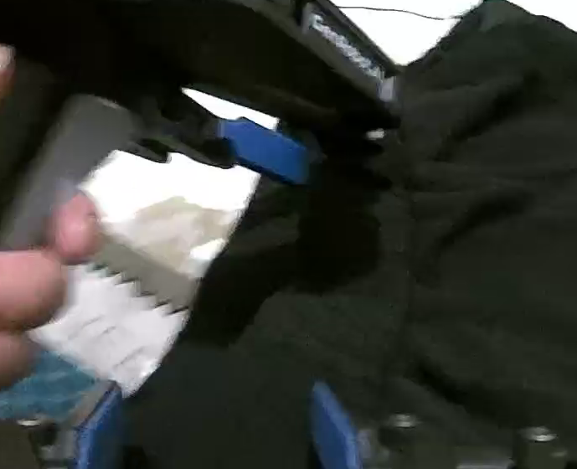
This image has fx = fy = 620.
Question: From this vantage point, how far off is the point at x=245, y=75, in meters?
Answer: 0.155 m

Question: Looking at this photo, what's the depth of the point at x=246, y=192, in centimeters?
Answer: 31.8 cm

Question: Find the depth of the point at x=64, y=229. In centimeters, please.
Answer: 13.9 cm

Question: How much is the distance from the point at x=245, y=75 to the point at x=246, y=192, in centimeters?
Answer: 16.5 cm

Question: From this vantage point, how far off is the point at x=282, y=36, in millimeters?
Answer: 134 mm

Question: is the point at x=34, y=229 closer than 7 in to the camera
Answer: yes

